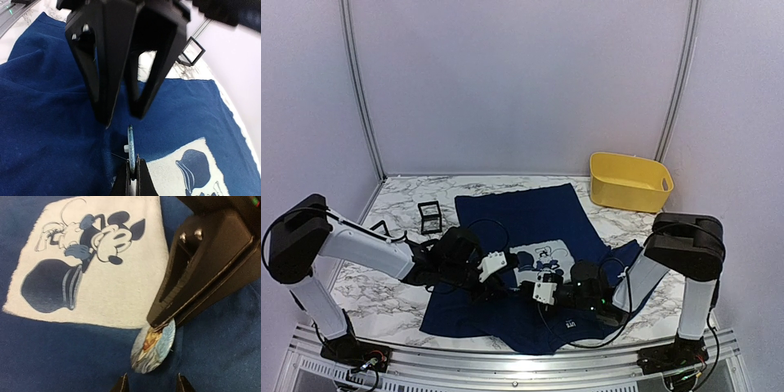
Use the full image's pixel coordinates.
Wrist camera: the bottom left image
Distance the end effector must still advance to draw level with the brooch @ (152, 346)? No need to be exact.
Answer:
2 cm
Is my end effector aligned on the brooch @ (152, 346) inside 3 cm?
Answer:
yes
